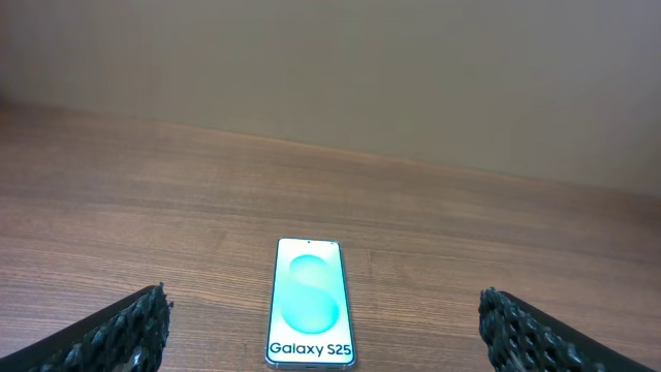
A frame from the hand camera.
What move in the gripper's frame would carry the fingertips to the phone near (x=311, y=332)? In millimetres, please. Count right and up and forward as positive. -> (-16, -156, 123)
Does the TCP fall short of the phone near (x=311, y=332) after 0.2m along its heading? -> No.
